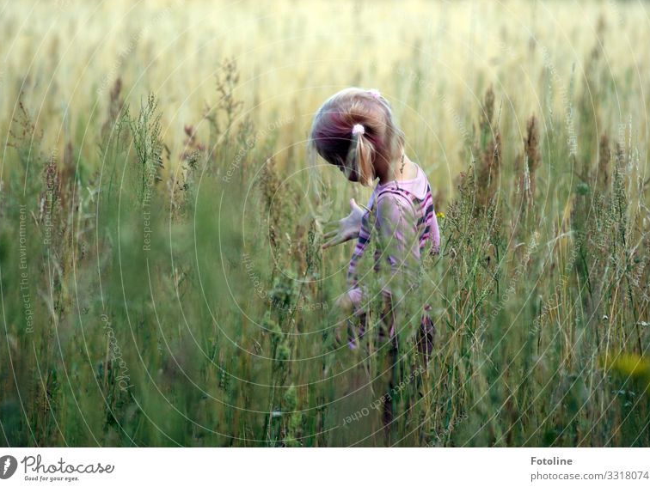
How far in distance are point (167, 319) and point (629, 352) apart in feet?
4.24

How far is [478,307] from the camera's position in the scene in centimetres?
464

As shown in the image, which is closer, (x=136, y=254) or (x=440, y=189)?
(x=136, y=254)

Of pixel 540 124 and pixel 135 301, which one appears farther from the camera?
pixel 540 124

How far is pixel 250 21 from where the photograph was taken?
6.36 meters

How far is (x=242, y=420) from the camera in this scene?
15.0 ft

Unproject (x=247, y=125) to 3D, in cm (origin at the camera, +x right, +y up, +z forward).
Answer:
(-24, 37, 560)

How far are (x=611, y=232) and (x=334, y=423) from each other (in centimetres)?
98

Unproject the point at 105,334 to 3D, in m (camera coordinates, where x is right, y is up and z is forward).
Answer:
(-0.57, -0.24, 4.66)

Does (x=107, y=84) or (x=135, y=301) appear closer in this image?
(x=135, y=301)

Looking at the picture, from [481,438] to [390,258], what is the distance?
56 cm

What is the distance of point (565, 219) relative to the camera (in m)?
5.28

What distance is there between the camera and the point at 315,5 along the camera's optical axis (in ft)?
21.6

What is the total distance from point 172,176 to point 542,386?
4.25ft

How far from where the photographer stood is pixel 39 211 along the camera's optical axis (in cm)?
477

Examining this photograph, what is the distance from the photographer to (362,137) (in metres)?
5.05

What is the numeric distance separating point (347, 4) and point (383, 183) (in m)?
1.83

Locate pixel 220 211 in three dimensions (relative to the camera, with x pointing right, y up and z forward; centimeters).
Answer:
(-29, 9, 496)

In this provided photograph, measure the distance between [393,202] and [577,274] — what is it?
573 millimetres

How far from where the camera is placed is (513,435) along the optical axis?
190 inches

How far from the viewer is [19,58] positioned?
18.7 ft
